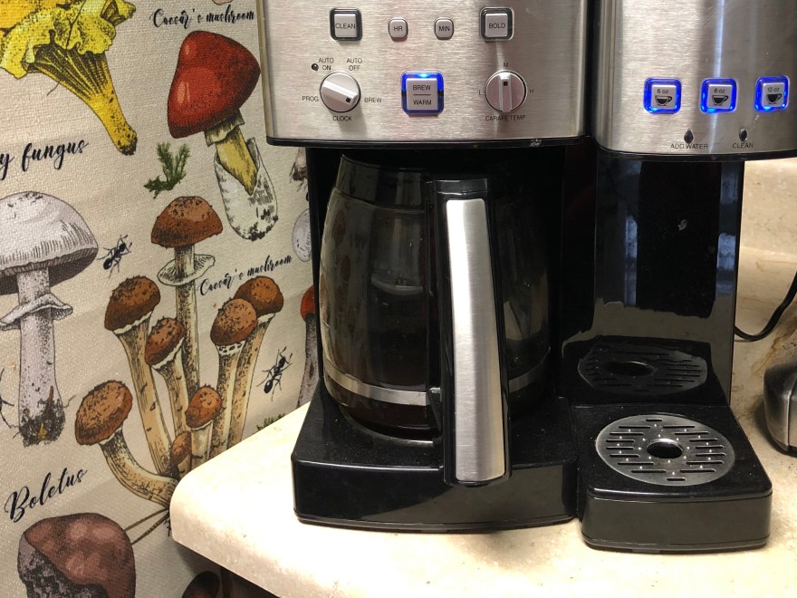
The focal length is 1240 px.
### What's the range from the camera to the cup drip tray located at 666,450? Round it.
73 cm.

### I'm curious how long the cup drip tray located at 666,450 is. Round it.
8 cm.

